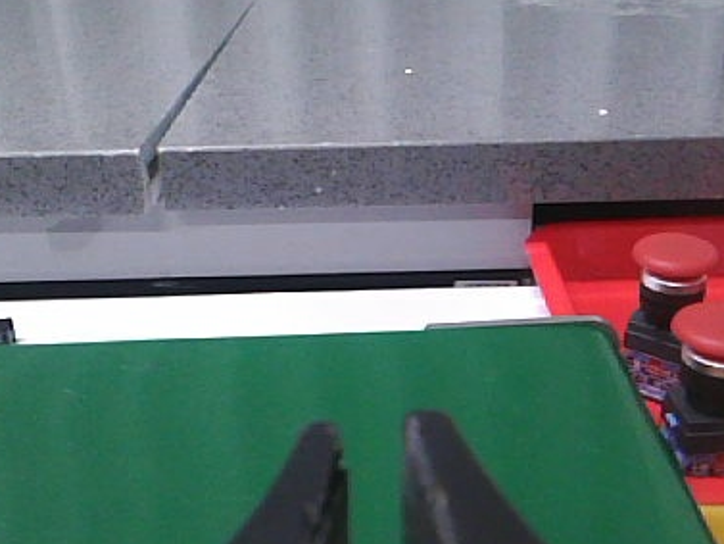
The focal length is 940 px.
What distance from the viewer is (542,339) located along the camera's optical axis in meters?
0.380

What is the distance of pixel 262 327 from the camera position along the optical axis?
0.536 meters

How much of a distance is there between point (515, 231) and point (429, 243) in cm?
5.2

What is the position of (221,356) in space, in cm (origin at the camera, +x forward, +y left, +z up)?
(37.8, 5.6, -3.3)

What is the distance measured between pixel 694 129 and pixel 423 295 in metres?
0.181

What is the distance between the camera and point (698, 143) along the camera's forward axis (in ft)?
1.710

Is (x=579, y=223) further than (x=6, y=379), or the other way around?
(x=579, y=223)

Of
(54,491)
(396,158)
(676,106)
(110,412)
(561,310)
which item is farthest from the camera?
(676,106)

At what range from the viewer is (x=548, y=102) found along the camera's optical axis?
0.587m

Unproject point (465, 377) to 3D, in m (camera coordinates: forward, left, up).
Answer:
(0.359, -0.039, -0.040)

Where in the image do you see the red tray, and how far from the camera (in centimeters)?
(588, 264), 56.3 centimeters

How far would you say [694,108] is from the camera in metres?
0.567

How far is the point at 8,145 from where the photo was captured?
539 mm

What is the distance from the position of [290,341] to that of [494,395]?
87mm

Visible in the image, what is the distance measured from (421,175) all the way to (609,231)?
4.65 inches

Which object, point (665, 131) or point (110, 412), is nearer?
point (110, 412)

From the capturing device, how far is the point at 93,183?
1.740 feet

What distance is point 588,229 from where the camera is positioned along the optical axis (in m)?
0.554
